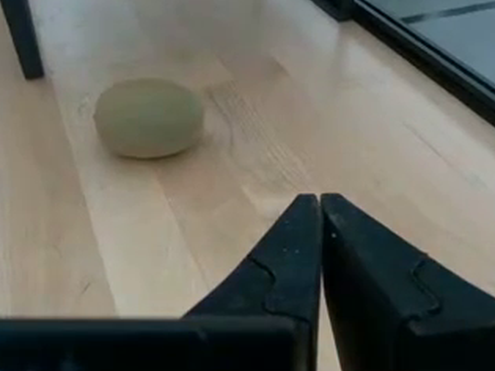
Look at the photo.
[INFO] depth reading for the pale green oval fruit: 12.9 inches
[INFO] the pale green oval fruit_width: 2.8 inches
